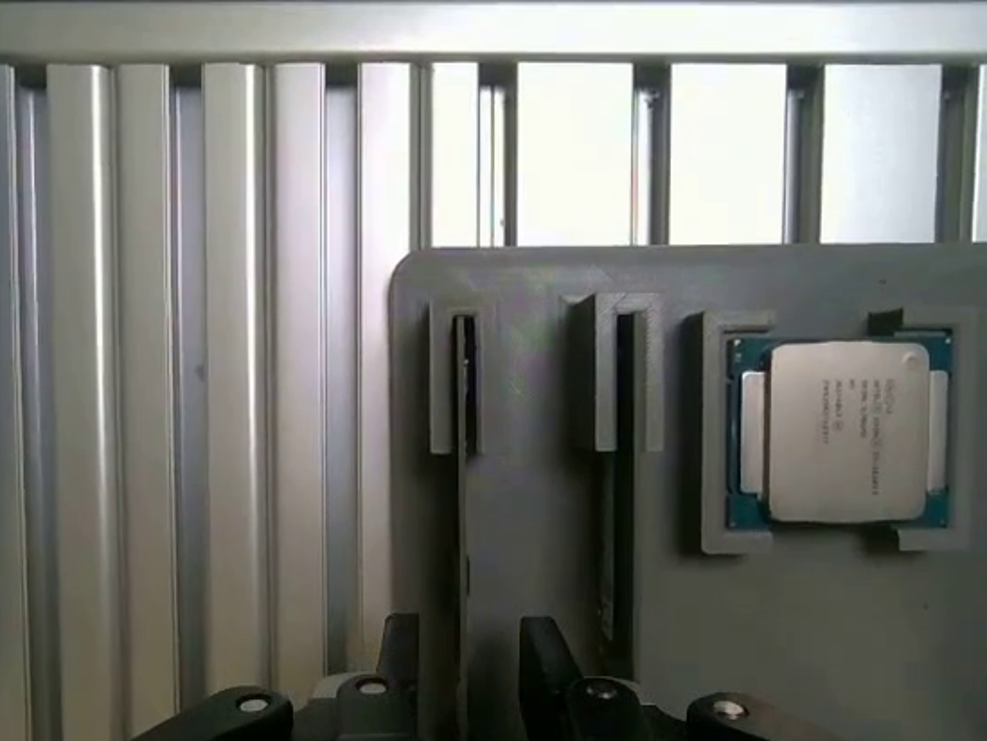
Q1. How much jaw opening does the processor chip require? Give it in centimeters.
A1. approx. 3.8 cm

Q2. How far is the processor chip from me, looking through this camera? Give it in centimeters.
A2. approx. 16.3 cm

